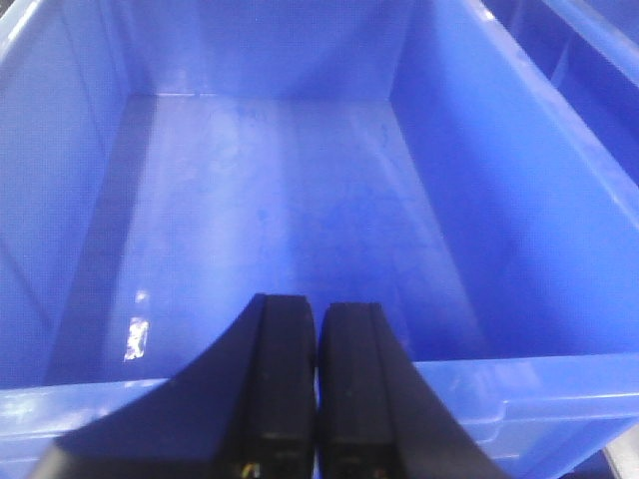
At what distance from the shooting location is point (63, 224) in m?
0.37

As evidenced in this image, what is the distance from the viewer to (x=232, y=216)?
445mm

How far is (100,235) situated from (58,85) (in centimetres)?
12.4

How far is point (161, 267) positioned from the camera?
1.305 ft

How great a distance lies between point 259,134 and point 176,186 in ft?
0.38

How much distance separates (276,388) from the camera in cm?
8.2

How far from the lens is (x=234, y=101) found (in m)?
0.58

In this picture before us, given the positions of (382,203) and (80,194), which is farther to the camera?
(382,203)

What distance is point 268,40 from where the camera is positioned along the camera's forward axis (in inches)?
21.15

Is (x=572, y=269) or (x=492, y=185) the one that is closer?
(x=572, y=269)

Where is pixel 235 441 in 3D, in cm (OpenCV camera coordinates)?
(-1.0, 3.0, 6.7)

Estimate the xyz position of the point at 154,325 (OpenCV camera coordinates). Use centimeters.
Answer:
(-11.2, 7.9, 36.1)

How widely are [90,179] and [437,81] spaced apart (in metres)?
0.33

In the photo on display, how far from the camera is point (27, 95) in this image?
0.32m

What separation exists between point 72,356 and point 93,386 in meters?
0.20

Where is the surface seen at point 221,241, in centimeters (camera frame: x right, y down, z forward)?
(-7.5, 2.1, 42.2)

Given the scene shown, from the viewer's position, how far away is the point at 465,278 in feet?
1.32

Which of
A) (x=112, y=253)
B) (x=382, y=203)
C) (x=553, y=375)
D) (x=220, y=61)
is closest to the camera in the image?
(x=553, y=375)

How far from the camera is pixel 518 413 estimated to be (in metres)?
0.17

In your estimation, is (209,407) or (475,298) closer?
(209,407)

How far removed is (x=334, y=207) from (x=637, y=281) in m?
0.27

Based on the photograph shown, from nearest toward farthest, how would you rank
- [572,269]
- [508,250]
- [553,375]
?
[553,375], [572,269], [508,250]

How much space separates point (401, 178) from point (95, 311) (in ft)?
1.01
